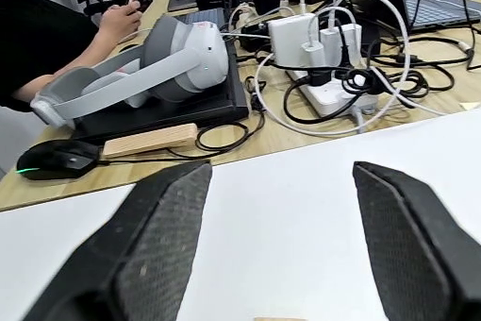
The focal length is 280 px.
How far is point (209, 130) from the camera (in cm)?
40.1
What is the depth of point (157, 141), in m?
0.36
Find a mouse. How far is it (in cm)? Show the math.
Location: (53, 160)
Endpoints: (18, 160), (98, 160)
Size in pixels = 98 − 18 = 80 px
Physical size ≈ 9.6 cm
Depth = focal length × physical size / size in pixels = 280 × 9.6 / 80 = 33.6 cm
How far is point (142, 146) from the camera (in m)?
0.36
